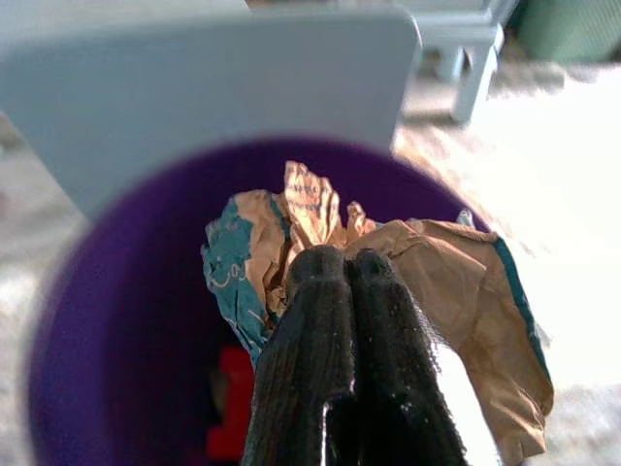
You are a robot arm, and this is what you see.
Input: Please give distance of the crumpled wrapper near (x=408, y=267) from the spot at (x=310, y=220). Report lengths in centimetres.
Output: around 3.5 centimetres
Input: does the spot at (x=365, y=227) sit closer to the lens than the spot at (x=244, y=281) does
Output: no
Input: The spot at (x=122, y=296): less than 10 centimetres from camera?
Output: no
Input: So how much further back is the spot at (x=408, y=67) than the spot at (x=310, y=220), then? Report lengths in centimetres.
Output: around 26.7 centimetres
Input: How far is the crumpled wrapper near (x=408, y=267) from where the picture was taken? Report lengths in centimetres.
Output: around 11.9 centimetres
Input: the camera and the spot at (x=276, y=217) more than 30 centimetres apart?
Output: no
